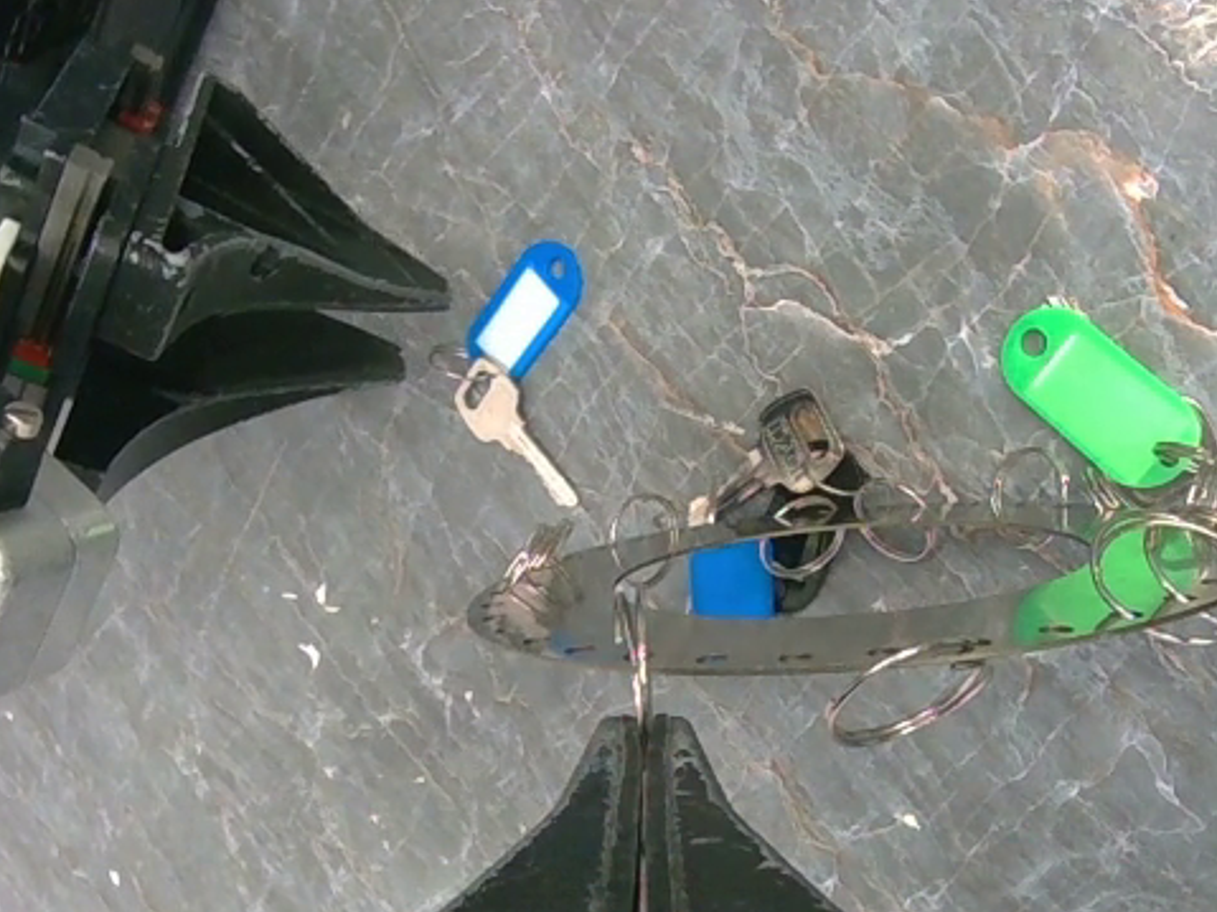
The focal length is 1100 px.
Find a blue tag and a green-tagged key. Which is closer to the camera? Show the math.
Blue tag: pixel (542, 288), depth ≈ 31.2 cm
Green-tagged key: pixel (1111, 407), depth ≈ 23.9 cm
Compare the depths: 23.9 < 31.2
Closer: green-tagged key
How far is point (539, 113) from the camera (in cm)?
30.3
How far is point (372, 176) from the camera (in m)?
0.34
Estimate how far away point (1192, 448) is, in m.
0.23
